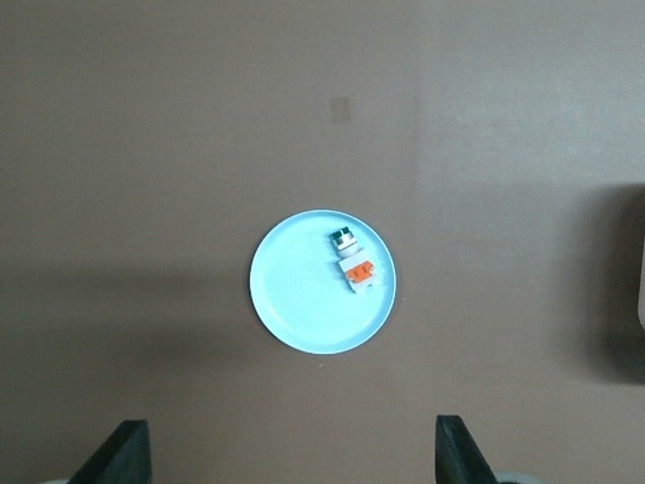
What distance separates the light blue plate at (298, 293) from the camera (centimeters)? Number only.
62.8
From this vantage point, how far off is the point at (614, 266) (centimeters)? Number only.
60.1
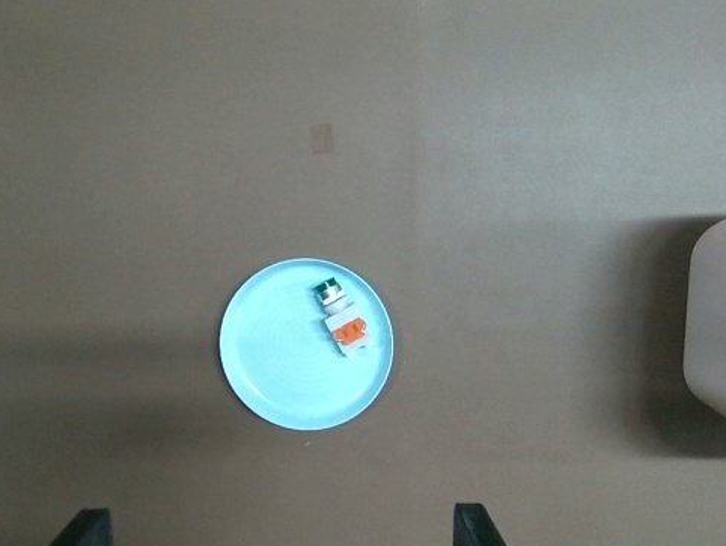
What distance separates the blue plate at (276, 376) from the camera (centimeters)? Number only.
62.2
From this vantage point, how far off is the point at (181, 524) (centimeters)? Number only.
63.8
